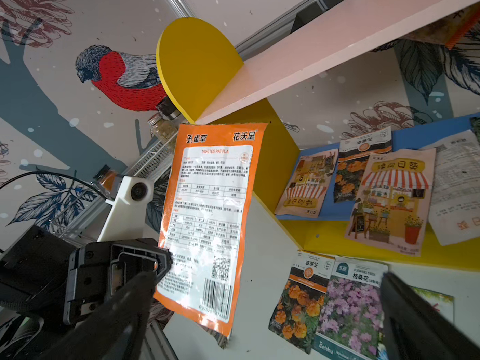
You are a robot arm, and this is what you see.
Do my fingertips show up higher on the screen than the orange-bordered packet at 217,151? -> No.
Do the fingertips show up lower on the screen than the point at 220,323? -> No.
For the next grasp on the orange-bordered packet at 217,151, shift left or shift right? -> Left.
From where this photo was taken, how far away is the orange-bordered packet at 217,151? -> 24 cm.
